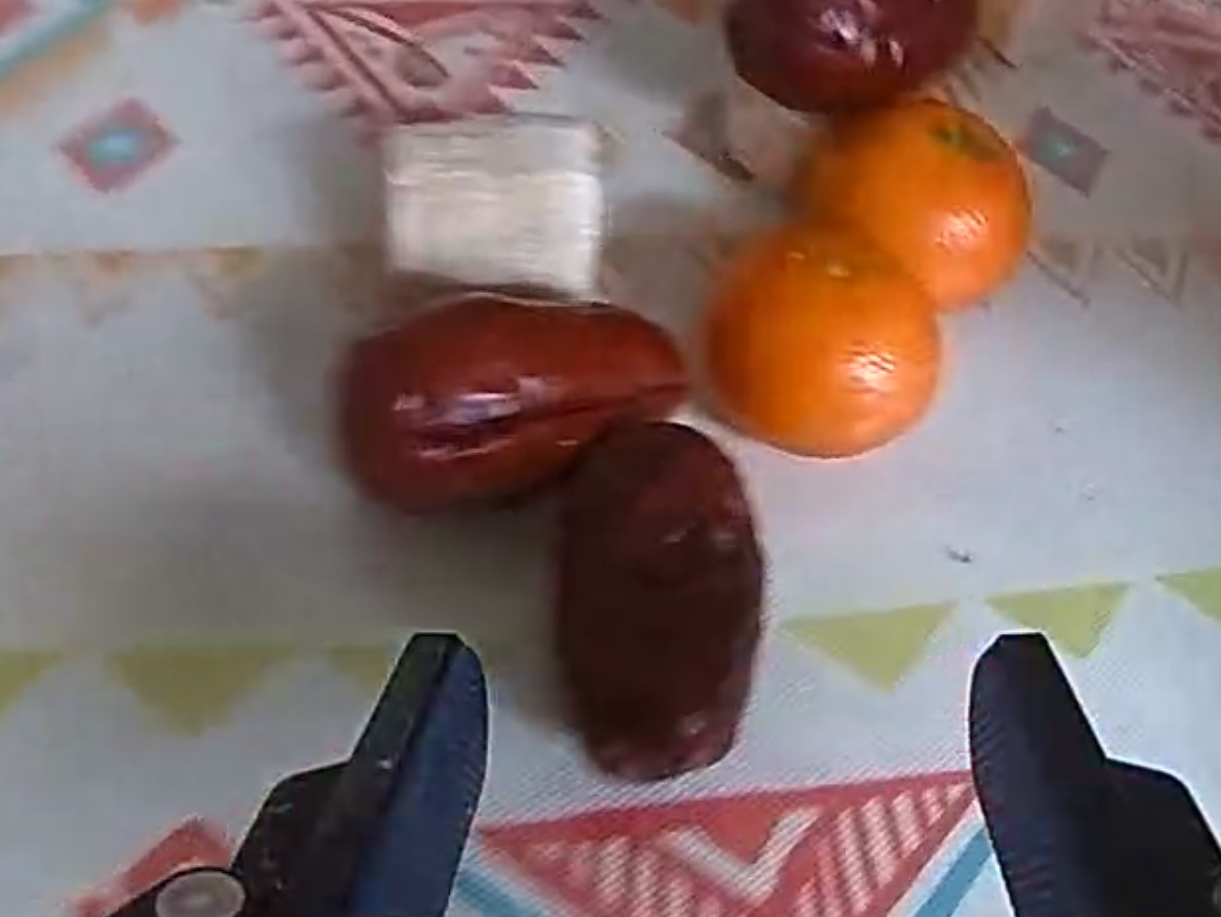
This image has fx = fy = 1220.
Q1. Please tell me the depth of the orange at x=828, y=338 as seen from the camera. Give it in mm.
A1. 165 millimetres.

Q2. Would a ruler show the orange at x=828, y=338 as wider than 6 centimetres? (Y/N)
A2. N.

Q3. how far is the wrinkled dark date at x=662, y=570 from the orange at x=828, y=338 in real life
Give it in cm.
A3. Close to 4.3 centimetres.

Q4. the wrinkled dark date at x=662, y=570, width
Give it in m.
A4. roughly 0.024 metres

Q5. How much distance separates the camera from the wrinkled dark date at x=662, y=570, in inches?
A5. Looks like 5.5 inches.

